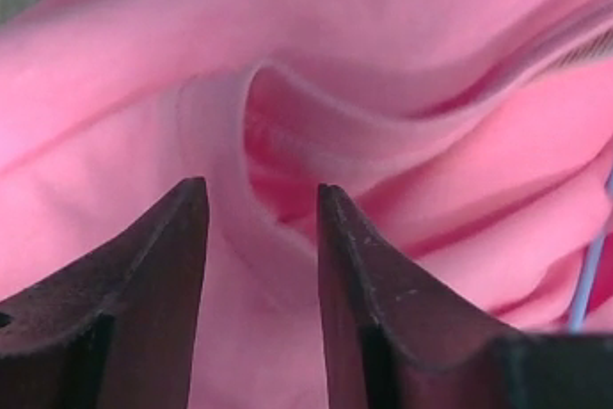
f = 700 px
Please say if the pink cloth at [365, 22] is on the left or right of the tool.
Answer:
right
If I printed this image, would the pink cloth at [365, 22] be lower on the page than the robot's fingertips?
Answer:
no
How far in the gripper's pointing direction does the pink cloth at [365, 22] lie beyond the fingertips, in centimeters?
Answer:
5.4 centimeters
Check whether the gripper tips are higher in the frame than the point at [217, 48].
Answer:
no
